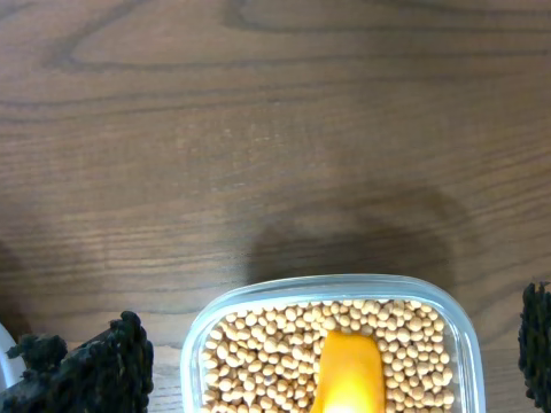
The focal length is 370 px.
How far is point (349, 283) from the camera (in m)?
0.200
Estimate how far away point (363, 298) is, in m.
0.200
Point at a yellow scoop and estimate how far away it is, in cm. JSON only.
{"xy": [351, 374], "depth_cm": 19.0}
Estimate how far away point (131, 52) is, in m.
0.271
